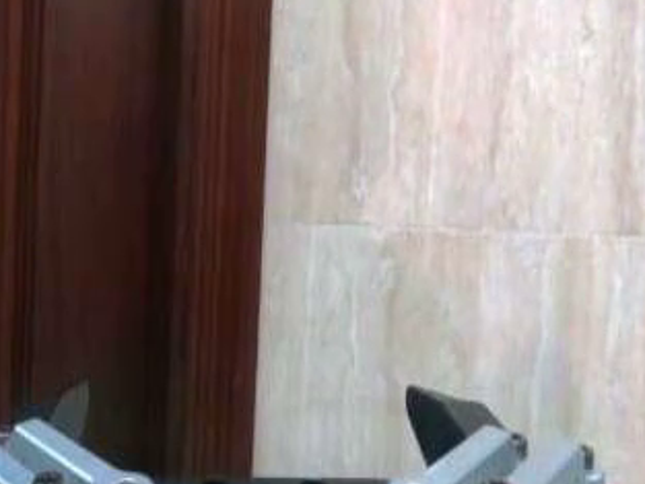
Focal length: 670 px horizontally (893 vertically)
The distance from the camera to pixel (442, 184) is 67.3 cm.
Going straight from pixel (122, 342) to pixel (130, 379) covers 2.9 cm.
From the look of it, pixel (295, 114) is 60.6 cm from the camera.
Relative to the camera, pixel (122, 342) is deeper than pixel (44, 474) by 52.8 cm.
